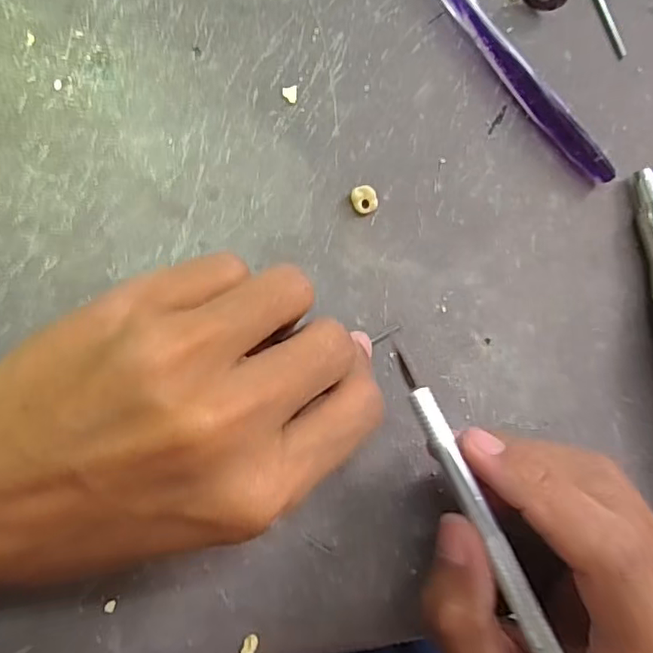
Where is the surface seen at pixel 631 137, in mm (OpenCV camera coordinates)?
(126, -80, 233)

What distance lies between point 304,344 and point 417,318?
0.250ft

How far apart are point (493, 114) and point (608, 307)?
0.092 m

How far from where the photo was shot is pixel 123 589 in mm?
203

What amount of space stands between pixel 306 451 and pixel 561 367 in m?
0.134

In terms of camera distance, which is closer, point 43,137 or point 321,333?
point 321,333

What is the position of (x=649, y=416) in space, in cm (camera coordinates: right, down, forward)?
(13.2, 3.5, 24.4)

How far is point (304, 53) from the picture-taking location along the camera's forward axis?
0.660 ft

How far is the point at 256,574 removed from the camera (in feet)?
0.702

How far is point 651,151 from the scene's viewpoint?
23.6 cm

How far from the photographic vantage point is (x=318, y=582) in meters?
0.219

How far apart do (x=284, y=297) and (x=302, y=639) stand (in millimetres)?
139

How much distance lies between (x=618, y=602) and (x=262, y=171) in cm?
16.7

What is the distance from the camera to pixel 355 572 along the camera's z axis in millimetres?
222

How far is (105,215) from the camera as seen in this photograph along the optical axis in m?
0.191

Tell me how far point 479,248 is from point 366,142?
0.061m

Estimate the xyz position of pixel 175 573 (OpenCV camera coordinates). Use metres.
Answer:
(-0.055, 0.087, 0.206)

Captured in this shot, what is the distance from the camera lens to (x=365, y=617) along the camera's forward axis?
22.6cm

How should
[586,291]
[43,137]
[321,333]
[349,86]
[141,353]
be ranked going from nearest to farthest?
1. [141,353]
2. [321,333]
3. [43,137]
4. [349,86]
5. [586,291]

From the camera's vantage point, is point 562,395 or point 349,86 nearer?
point 349,86

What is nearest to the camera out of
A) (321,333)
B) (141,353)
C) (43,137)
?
(141,353)

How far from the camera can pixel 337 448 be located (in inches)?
6.03

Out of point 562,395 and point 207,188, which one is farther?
point 562,395
